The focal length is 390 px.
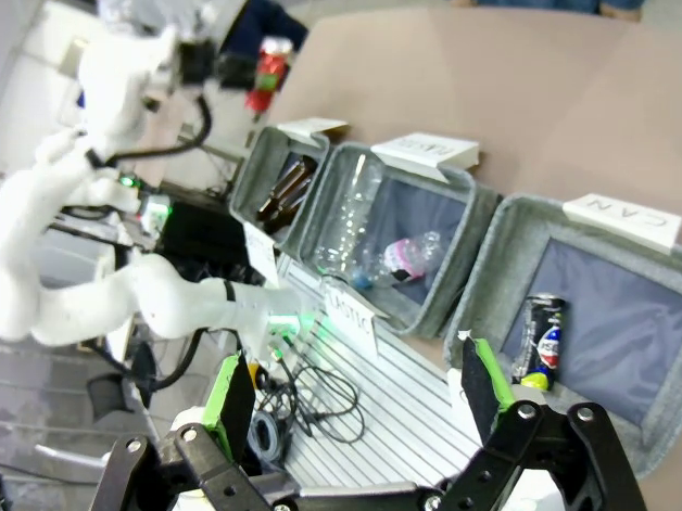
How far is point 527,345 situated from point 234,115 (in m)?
2.905

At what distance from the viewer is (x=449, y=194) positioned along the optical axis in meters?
0.572

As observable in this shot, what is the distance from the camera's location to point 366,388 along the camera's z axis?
789 mm

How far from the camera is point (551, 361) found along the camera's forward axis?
385 mm

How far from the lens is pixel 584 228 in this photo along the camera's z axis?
40.2cm

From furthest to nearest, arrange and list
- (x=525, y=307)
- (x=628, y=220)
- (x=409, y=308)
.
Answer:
(x=409, y=308) → (x=525, y=307) → (x=628, y=220)

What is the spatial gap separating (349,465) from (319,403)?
163mm

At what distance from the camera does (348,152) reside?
2.089 ft

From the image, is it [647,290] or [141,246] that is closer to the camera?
[647,290]

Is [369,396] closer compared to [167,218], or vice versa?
[369,396]

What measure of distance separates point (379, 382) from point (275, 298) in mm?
332

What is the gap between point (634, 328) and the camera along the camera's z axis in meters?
0.357

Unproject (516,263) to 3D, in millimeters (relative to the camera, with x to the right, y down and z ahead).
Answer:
(220, 9, 464)

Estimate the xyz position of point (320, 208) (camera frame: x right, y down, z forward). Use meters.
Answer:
(-0.034, -0.080, 0.677)

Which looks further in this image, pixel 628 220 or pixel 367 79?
pixel 367 79

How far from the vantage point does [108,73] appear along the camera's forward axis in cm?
51.4

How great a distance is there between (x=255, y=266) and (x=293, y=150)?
27.2 centimetres

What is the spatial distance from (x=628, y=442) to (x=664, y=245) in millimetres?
221

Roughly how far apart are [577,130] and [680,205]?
0.176 metres

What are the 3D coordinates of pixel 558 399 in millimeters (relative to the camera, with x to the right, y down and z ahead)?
(258, 169, 397)

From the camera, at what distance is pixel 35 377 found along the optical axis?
290.7 centimetres

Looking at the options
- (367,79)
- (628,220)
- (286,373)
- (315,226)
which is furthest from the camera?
(286,373)

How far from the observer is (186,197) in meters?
1.938
